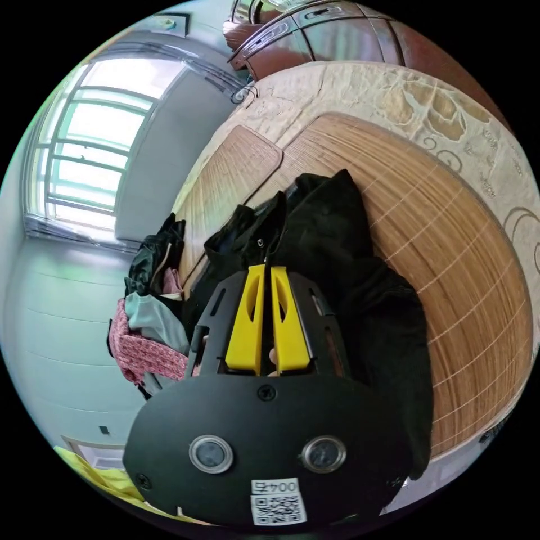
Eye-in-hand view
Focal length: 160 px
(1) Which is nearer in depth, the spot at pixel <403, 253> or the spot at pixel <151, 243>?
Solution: the spot at pixel <403, 253>
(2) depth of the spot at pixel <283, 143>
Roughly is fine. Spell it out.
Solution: thirty-six centimetres
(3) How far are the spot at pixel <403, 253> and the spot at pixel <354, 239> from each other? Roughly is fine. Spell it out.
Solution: eight centimetres
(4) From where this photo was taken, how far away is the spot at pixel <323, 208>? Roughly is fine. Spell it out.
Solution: twenty-four centimetres
